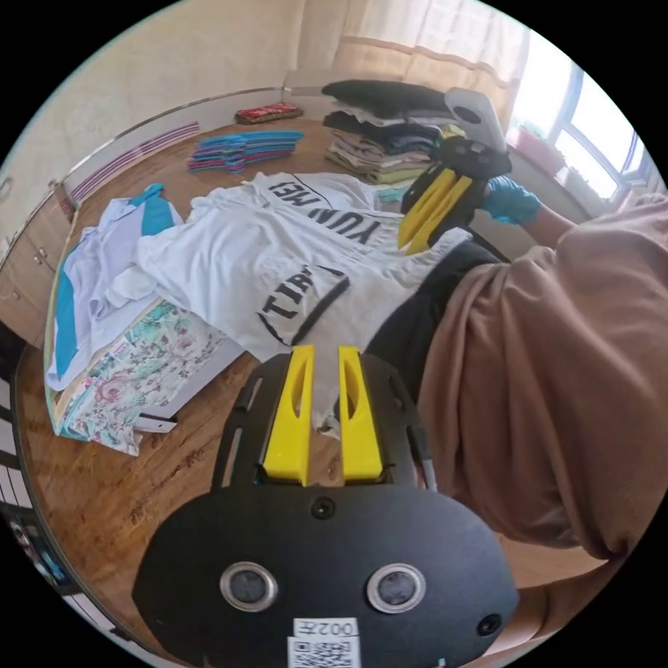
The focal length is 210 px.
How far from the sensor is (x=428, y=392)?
188mm

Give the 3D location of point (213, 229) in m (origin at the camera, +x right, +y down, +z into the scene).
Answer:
(-0.278, -0.247, 0.404)

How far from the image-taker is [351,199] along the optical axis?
1.768 feet

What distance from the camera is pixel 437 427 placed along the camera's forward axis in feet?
0.563

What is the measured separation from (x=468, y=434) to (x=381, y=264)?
0.281 meters

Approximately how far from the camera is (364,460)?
61 millimetres

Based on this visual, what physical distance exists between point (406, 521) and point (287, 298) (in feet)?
0.940

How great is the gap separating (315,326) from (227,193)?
523 millimetres

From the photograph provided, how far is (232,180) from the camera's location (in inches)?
21.88

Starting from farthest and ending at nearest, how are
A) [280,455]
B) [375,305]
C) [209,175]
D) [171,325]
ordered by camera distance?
[209,175] → [171,325] → [375,305] → [280,455]

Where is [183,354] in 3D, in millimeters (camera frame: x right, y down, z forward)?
(-390, 49, 453)

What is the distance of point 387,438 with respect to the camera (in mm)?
68

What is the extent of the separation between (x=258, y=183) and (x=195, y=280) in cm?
39.0

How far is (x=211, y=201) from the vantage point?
456 mm

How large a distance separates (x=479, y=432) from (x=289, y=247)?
1.351 ft

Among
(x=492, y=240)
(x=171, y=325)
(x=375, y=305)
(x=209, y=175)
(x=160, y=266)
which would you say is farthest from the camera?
(x=492, y=240)

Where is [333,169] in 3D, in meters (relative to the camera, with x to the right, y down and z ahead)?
(0.000, -0.622, 0.649)

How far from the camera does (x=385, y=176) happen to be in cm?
62.9

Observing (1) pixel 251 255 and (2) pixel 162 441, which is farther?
(2) pixel 162 441

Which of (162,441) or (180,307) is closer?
(180,307)

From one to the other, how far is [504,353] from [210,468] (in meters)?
0.949

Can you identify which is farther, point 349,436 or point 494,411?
point 494,411

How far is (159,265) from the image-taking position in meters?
0.326
